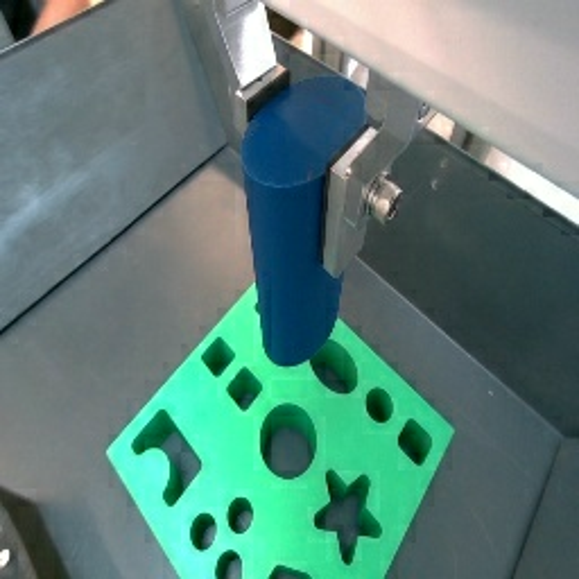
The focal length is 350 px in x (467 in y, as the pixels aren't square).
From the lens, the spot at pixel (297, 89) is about 0.133 meters away.
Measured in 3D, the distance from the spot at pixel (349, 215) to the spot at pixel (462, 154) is 0.286 meters.
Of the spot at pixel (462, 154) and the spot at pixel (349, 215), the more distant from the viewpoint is the spot at pixel (462, 154).
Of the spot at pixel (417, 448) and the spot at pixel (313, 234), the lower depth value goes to the spot at pixel (313, 234).
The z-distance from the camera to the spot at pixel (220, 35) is 0.115 meters.
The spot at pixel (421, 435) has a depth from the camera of 0.336 meters.
